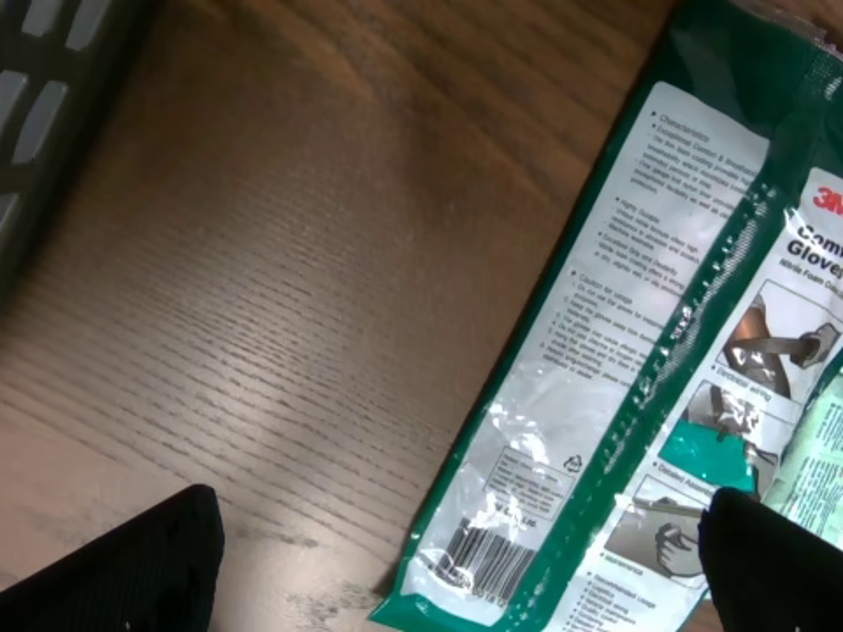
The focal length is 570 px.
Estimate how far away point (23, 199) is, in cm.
18.2
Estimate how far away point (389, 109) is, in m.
0.218
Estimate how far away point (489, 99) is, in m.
0.221
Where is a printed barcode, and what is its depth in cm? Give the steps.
Pixel: (485, 562)
Endpoints: (447, 546), (518, 580)
Apparent size = sqrt((518 - 447)^2 + (580 - 546)^2) = 79 px
Actual size ≈ 3.6 cm
Distance from the camera = focal length * actual size / apparent size = 570 * 3.6 / 79 = 26.0 cm
